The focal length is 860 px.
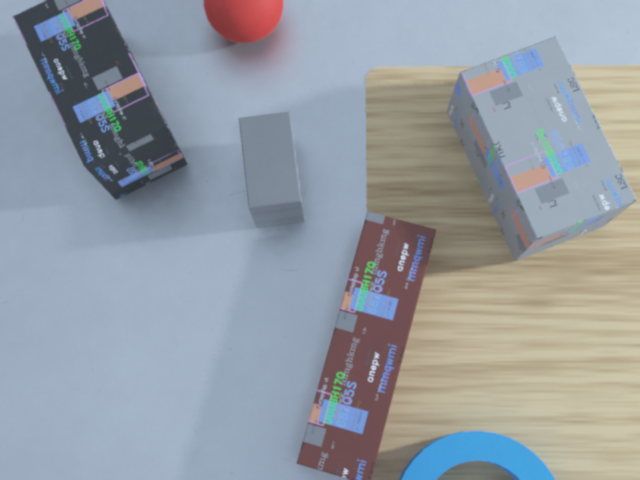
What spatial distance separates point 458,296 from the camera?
631 mm

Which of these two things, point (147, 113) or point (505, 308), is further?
point (505, 308)

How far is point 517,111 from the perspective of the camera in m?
0.584

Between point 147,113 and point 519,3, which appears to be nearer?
point 147,113

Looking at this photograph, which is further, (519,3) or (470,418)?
(519,3)

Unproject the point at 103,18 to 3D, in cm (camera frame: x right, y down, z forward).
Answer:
(-14.9, -15.3, 59.4)

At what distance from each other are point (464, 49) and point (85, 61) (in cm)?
28.8

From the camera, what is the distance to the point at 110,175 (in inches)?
23.88

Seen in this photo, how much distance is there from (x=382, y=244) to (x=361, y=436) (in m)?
0.132

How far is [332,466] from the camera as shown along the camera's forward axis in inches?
22.41

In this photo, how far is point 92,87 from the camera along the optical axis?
58.3 cm

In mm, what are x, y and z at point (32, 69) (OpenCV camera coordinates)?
(-227, -134, 680)

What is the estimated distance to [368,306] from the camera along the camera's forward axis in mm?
592

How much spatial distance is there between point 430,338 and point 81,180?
0.289 metres

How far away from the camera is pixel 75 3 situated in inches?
23.52

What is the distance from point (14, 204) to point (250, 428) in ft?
0.811

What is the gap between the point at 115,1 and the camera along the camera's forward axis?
2.268 ft
